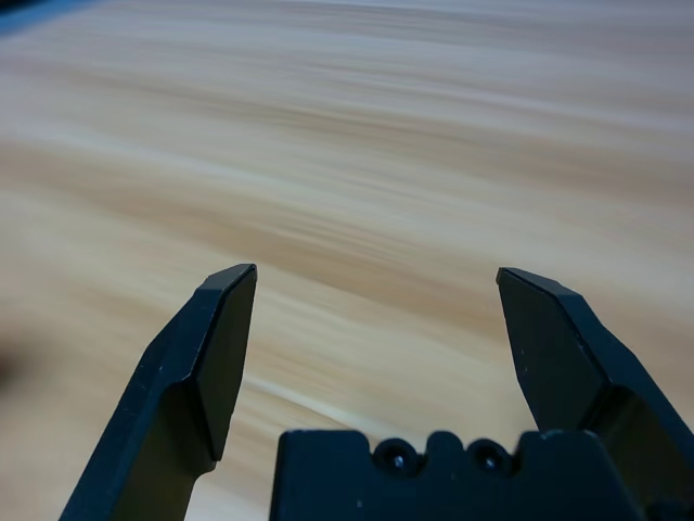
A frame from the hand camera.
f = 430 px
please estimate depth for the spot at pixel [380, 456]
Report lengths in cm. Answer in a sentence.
It's about 6 centimetres away.
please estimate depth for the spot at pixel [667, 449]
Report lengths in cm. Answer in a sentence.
It's about 7 centimetres away.
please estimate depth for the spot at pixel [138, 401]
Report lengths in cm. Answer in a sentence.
It's about 7 centimetres away.
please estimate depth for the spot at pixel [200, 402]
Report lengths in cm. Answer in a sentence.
It's about 8 centimetres away.
